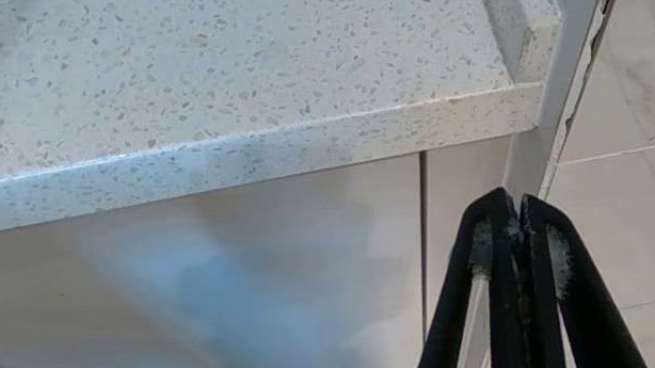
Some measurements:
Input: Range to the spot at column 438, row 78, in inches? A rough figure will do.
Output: 13in
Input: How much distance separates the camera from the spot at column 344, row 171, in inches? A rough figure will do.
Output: 15in
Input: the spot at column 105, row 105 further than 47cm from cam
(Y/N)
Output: N
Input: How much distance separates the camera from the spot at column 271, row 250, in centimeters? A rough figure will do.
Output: 47cm
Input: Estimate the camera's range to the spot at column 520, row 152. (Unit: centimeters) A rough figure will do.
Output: 38cm
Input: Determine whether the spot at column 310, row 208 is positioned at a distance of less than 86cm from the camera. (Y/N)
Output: Y
